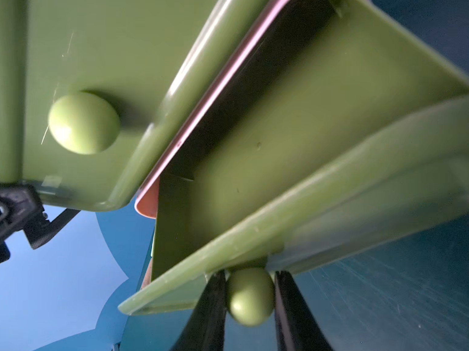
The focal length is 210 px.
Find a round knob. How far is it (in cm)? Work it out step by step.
Position in the image: (83, 118)
Edges: (69, 150), (97, 95)
Span in pixels = √((97 − 69)² + (150 − 95)²) = 62 px
Actual span ≈ 2.2 cm
Distance = focal length × actual span ÷ span in pixels = 210 × 2.2 ÷ 62 = 7.5 cm
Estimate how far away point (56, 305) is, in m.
0.504
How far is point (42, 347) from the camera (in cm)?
49.1
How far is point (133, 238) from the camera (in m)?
0.600
